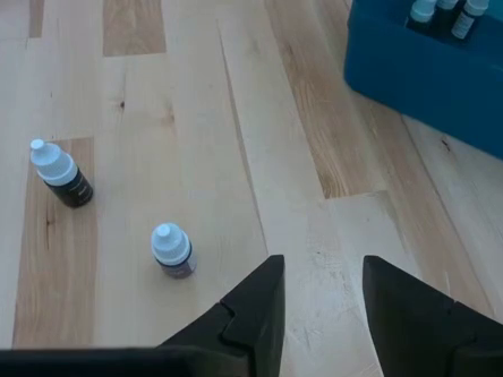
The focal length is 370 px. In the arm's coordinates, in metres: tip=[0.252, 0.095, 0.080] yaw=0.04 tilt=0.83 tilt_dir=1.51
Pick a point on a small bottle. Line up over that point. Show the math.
Small bottle: pixel (57, 169)
Going straight down, the gripper lands at: (286, 324)
Error right in the image ≈ -0.121 m
Error up in the image ≈ 0.068 m
Image right, in the arm's axes = (cos(yaw), sin(yaw)) = (cos(0.04), sin(0.04)) = (0.999, 0.040)
Image up, in the arm's axes = (-sin(yaw), cos(yaw)) = (-0.040, 0.999)
Move = error right × image right + error up × image up = -0.121 × (0.999, 0.040) + 0.068 × (-0.040, 0.999) = (-0.124, 0.063) m
Target = tip + move = (0.252, 0.095) + (-0.124, 0.063) = (0.128, 0.158) m
Length of the move = √((-0.124)² + 0.063²) = 0.139 m
Lined up already (within 0.02 m)? 0.139 ≥ 0.02, so no
